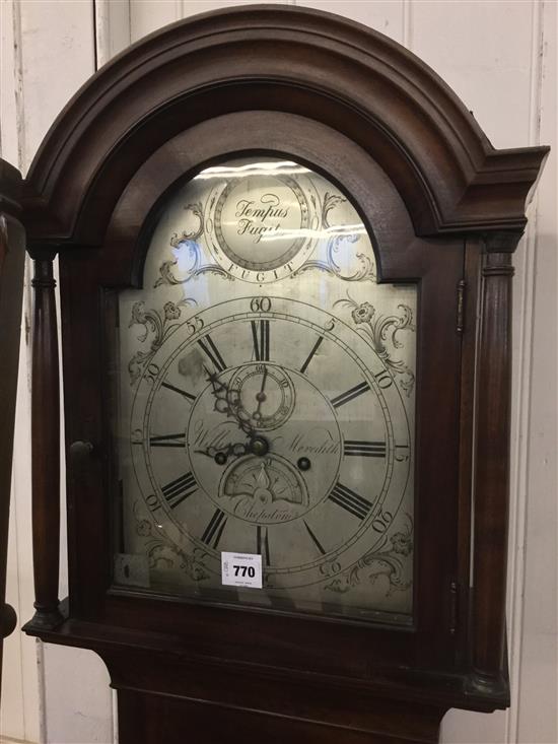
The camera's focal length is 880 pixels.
Measured from the camera, the arched top molding is 815 millimetres away.
The range from the camera to the turned wooden column @ column 491, row 465 is 807 millimetres.
The brass door hinge @ column 454, row 607 and the clock dial @ column 267, row 398 are 268 millimetres apart.
The photo places the clock dial at a depth of 884 millimetres.
The arched top molding @ column 275, row 82 and the turned wooden column @ column 491, row 465 are 404 millimetres apart.
